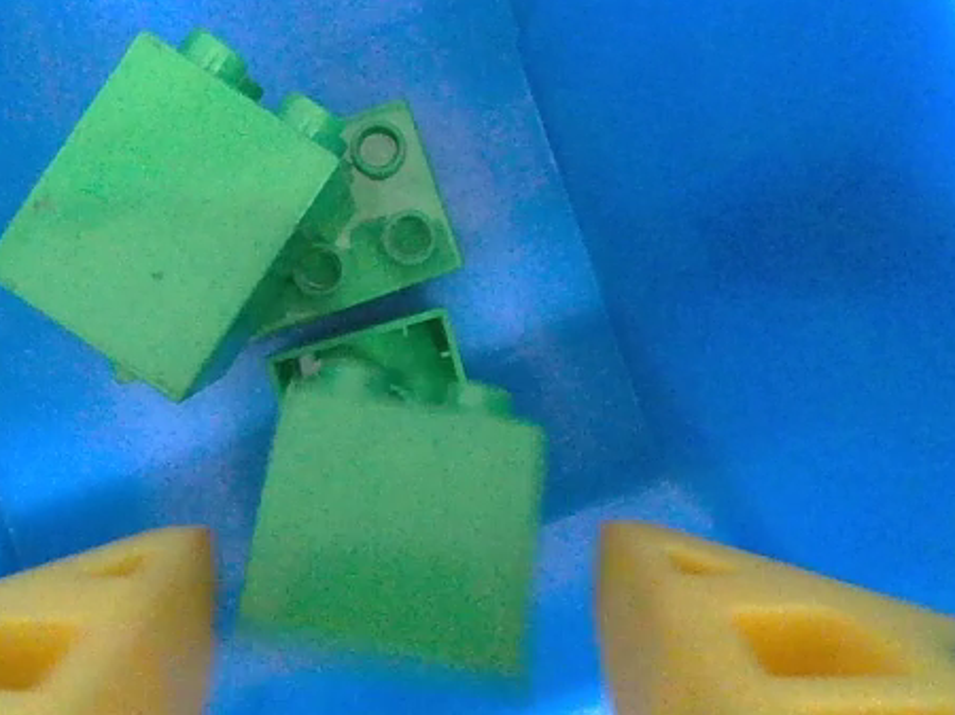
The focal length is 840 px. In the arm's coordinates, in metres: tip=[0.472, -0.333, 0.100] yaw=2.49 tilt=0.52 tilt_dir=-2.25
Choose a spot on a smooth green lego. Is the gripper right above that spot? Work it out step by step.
Smooth green lego: pixel (391, 522)
Spot straight below the gripper: (401, 571)
Error right in the image ≈ -0.001 m
Error up in the image ≈ 0.005 m
Image right, in the arm's axes = (cos(yaw), sin(yaw)) = (cos(2.49), sin(2.49)) = (-0.795, 0.606)
Image up, in the arm's axes = (-sin(yaw), cos(yaw)) = (-0.606, -0.795)
Move = error right * image right + error up * image up = -0.001 * (-0.795, 0.606) + 0.005 * (-0.606, -0.795) = (-0.002, -0.005) m
New position = tip + move = (0.472, -0.333) + (-0.002, -0.005) = (0.470, -0.338) m
Distance to move = sqrt((-0.002)^2 + (-0.005)^2) = 0.005 m
Lined up (within 0.02 m)? 0.005 < 0.02, so yes
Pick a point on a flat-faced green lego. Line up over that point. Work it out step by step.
Flat-faced green lego: pixel (158, 236)
Spot straight below the gripper: (401, 571)
Error right in the image ≈ -0.031 m
Error up in the image ≈ 0.039 m
Image right, in the arm's axes = (cos(yaw), sin(yaw)) = (cos(2.49), sin(2.49)) = (-0.795, 0.606)
Image up, in the arm's axes = (-sin(yaw), cos(yaw)) = (-0.606, -0.795)
Move = error right * image right + error up * image up = -0.031 * (-0.795, 0.606) + 0.039 * (-0.606, -0.795) = (0.001, -0.050) m
New position = tip + move = (0.472, -0.333) + (0.001, -0.050) = (0.473, -0.383) m
Distance to move = sqrt(0.001^2 + (-0.050)^2) = 0.050 m
Lined up to begin with (within 0.02 m)? 0.050 >= 0.02, so no
